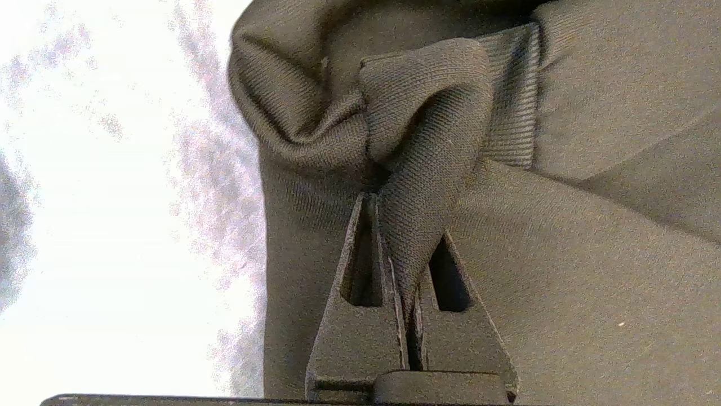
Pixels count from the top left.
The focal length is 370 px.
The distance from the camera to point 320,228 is 12.6 centimetres.
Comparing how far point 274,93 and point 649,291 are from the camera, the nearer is point 274,93.
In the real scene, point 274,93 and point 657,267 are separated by 17.9 centimetres, point to point.
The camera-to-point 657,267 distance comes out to 16.2 centimetres.
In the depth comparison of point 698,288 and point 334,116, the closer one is point 334,116.
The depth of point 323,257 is 12.7 centimetres.
